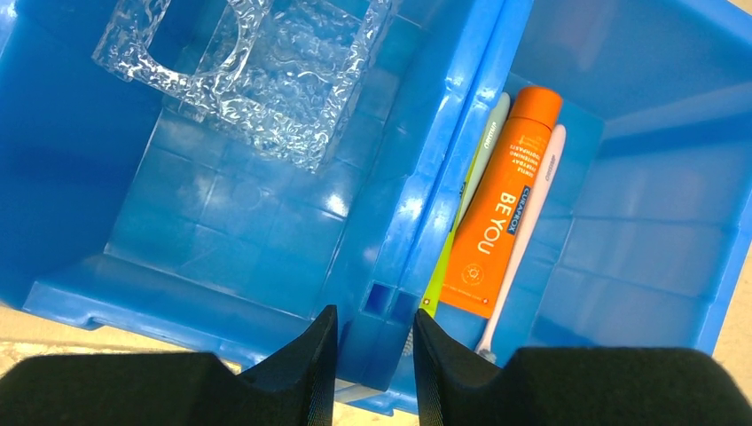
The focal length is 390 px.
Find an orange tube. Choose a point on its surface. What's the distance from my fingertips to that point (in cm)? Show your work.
Where the fingertips would meet: at (376, 313), depth: about 14.6 cm
Orange tube: at (510, 194), depth: about 23.5 cm
Ahead = object depth - fingertip depth = 23.5 - 14.6 = 8.9 cm
Right of the fingertips: about 8.0 cm
Down from the fingertips: about -5.0 cm
Total distance = sqrt(ahead^2 + right^2 + down^2) = sqrt(8.9^2 + 8.0^2 + (-5.0)^2) = 13.0 cm
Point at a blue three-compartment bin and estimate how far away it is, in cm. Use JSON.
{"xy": [178, 240], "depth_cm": 23.3}
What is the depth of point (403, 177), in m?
0.147
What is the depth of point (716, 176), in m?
0.201
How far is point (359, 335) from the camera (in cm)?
13.2
